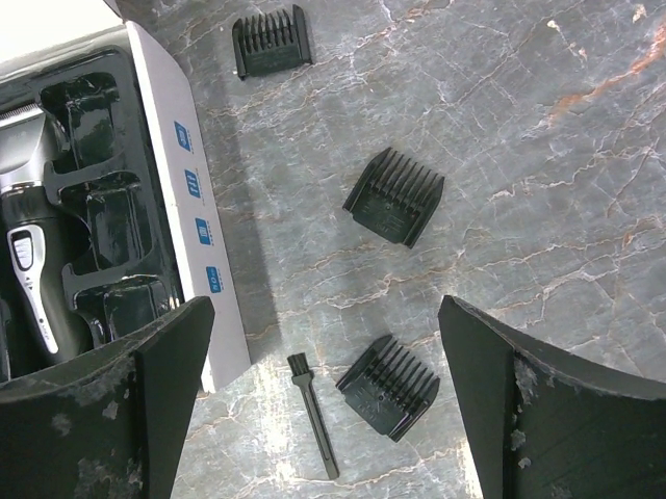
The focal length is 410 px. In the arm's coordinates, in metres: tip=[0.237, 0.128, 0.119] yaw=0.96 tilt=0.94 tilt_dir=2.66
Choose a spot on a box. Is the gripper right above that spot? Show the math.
Box: at (56, 33)
Spot straight below the gripper: (356, 294)
Offset right in the picture: about -0.157 m
Offset up in the picture: about 0.146 m
Picture right, in the arm's axes = (cos(yaw), sin(yaw)) = (cos(0.96), sin(0.96)) = (0.574, 0.819)
Picture up, in the arm's axes = (-sin(yaw), cos(yaw)) = (-0.819, 0.574)
Move = offset right * picture right + offset up * picture up = -0.157 * (0.574, 0.819) + 0.146 * (-0.819, 0.574) = (-0.210, -0.045) m
New position = tip + move = (0.237, 0.128) + (-0.210, -0.045) = (0.027, 0.083) m
Distance to move = sqrt((-0.210)^2 + (-0.045)^2) = 0.215 m
Lined up (within 0.02 m)? 0.215 >= 0.02, so no
